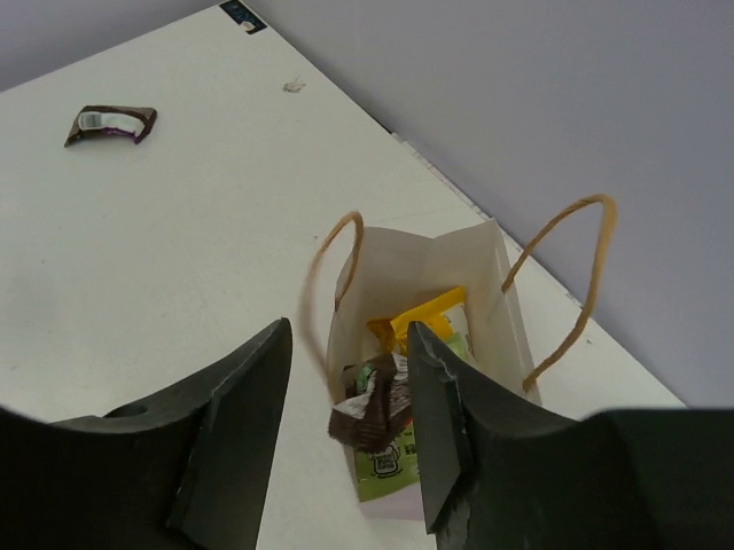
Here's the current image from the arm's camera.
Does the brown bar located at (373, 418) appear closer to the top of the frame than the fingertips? no
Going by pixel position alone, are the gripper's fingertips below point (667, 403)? no
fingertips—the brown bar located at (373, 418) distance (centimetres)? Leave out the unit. 6.5
